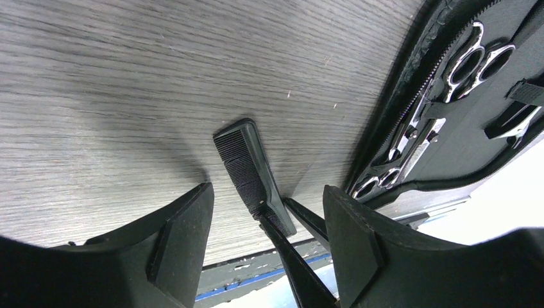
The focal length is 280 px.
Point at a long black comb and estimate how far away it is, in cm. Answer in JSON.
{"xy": [237, 140], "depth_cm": 13.5}
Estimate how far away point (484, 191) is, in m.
0.623
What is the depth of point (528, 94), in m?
0.210
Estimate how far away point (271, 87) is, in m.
0.122
